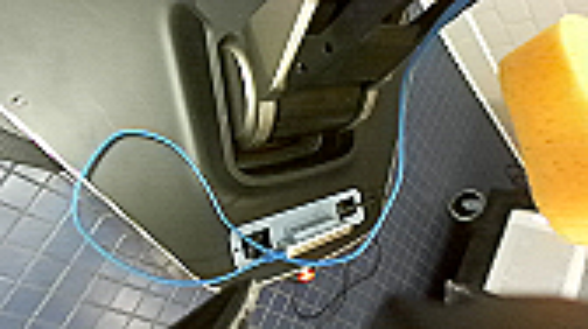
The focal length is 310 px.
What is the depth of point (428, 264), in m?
1.237
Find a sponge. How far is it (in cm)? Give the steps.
Position in the image: (544, 68)
Endpoints: (544, 33), (544, 215)
Span in the image = 215 - 33 = 182 px
Real span ≈ 17.1 cm
Depth = focal length × real span / span in the image = 310 × 17.1 / 182 = 29.1 cm
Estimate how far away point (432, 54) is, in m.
1.147
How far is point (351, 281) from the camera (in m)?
1.010
